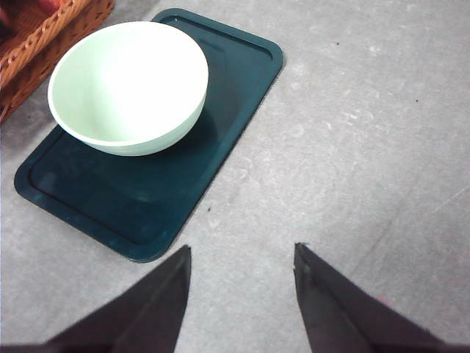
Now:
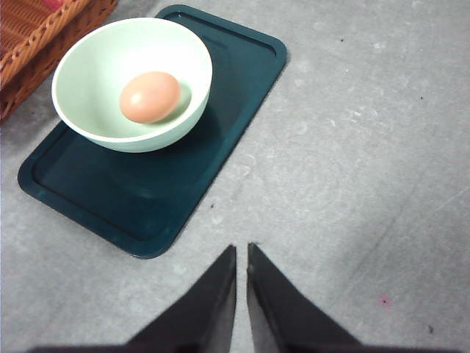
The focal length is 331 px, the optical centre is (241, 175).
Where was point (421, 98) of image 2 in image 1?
[417, 101]
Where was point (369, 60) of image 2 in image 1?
[365, 63]
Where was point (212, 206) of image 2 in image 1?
[209, 209]
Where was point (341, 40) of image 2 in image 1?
[337, 44]
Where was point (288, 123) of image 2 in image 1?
[285, 127]
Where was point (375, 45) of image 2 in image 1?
[371, 49]
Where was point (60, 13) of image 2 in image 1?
[56, 17]
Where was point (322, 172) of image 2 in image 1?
[319, 175]
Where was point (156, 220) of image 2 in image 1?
[152, 224]
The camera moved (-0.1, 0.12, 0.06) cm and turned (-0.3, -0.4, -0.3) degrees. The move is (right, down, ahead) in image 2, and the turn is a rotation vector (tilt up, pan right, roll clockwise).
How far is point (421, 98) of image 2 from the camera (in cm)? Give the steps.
Same point in image 1: (417, 101)
Lens distortion: small
With the camera's turn undone = (417, 101) rotated by (0.3, 0.4, 0.3) degrees = (421, 100)
Disparity in y = 100 - 98 = 2 px, too small to triangulate
Depth by eye ≈ 33.8 cm
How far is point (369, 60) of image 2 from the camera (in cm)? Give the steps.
Same point in image 1: (365, 63)
Lens distortion: small
With the camera's turn undone = (365, 63) rotated by (0.3, 0.4, 0.3) degrees = (368, 61)
Disparity in x = 368 - 369 = -1 px, too small to triangulate
Depth by eye ≈ 36.0 cm
